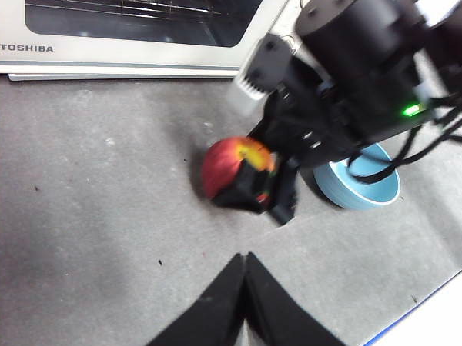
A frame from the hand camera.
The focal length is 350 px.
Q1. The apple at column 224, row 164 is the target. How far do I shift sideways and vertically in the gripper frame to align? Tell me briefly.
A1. It's 2.0 centimetres left and 2.7 centimetres down.

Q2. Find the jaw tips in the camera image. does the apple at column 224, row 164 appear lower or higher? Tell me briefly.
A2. In the camera image, the apple at column 224, row 164 appears higher than the jaw tips.

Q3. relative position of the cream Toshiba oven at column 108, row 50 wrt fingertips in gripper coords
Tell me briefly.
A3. It needs 13.8 centimetres left, 6.8 centimetres up and 26.9 centimetres forward.

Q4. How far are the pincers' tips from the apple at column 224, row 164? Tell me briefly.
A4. Close to 19.7 centimetres.

